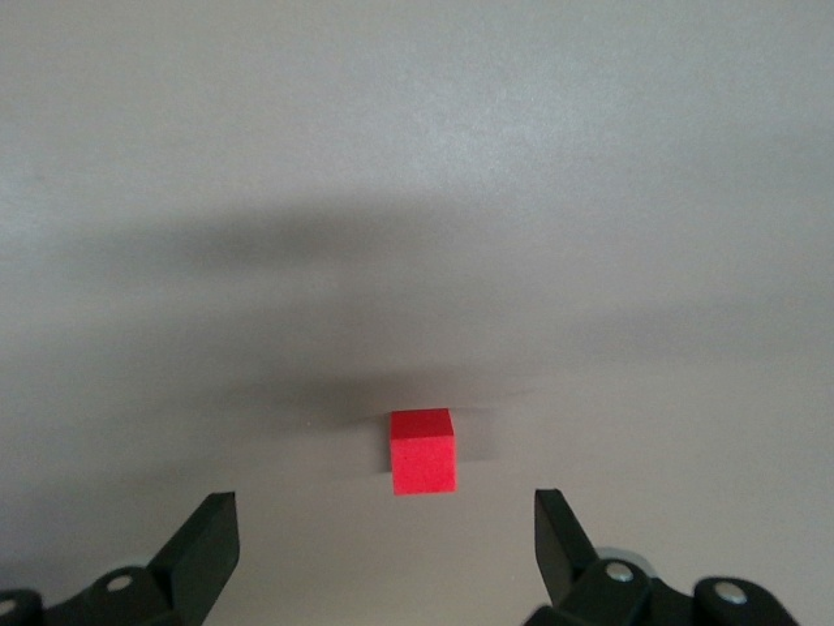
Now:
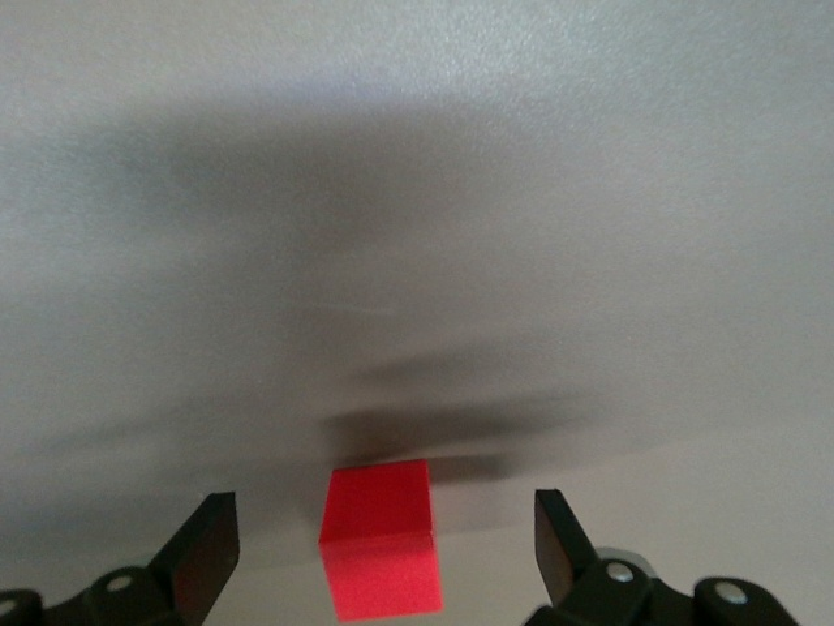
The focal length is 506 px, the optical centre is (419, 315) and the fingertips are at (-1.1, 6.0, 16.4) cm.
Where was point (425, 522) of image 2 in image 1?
[450, 433]
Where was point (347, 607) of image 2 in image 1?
[400, 485]
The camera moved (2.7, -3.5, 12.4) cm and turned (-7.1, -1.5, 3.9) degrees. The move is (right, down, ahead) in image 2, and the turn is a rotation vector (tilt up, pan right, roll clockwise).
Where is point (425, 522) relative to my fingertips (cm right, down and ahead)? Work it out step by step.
In image 1: (450, 433)
Lens distortion: small
Without the rotation = (450, 433) rotated by (7.1, 1.5, -3.9) degrees = (468, 366)
Shift in y = 366 − 522 = -156 px
Pixels from centre = 366 − 315 = 51 px
Depth = (focal length × move down − pixels from centre × move ahead) / shift = (506 × (-3.5) − 51 × 12.4) / (-156) = (-1771 − 632.4) / (-156) = -2403.4 / (-156) = 15.4 cm
Right of the camera = (x − centre x) × depth / focal length = (425 − 419) × 15.4 / 506 = 0.2 cm
Down from the camera = (y − centre y) × depth / focal length = (522 − 315) × 15.4 / 506 = 6.3 cm
From the fingertips = (right, down, depth) − fingertips = (0.2, 6.3, 15.4) − (-1.1, 6.0, 16.4) = (1.3, 0.3, -1.0) cm
Would closing now pinch that exact spot? yes
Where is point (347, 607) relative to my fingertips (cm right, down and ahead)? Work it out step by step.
In image 1: (400, 485)
Lens distortion: small
Without the rotation = (400, 485) rotated by (7.1, 1.5, -3.9) degrees = (423, 418)
Shift in y = 418 − 607 = -189 px
Pixels from centre = 418 − 315 = 103 px
Depth = (focal length × move down − pixels from centre × move ahead) / shift = (506 × (-3.5) − 103 × 12.4) / (-189) = (-1771 − 1277.2) / (-189) = -3048.2 / (-189) = 16.1 cm
Right of the camera = (x − centre x) × depth / focal length = (347 − 419) × 16.1 / 506 = -2.3 cm
Down from the camera = (y − centre y) × depth / focal length = (607 − 315) × 16.1 / 506 = 9.3 cm
From the fingertips = (right, down, depth) − fingertips = (-2.3, 9.3, 16.1) − (-1.1, 6.0, 16.4) = (-1.2, 3.3, -0.3) cm
Would closing now pinch that exact spot? no
